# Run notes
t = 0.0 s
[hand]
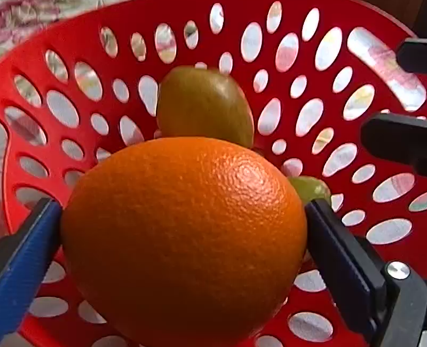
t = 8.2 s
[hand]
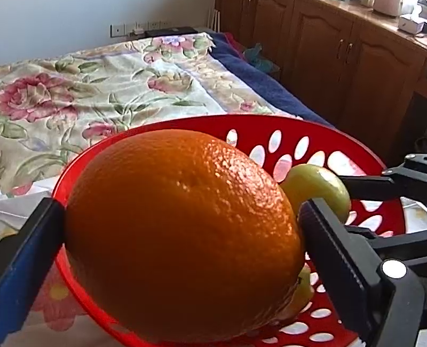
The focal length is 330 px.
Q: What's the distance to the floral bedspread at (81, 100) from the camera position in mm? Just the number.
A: 949
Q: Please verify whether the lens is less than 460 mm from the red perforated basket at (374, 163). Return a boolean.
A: true
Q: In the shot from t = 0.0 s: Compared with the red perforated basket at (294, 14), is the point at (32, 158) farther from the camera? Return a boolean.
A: false
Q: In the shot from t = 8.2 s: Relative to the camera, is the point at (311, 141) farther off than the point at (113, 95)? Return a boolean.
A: false
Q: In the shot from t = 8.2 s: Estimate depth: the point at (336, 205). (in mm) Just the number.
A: 206
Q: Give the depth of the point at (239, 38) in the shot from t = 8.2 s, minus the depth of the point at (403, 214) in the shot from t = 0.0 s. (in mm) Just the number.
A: 1871
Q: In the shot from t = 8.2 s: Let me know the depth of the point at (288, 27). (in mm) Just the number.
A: 1621
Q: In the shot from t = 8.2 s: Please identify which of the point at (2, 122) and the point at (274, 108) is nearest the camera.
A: point at (2, 122)
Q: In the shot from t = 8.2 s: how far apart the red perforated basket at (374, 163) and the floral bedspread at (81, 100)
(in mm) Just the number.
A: 915
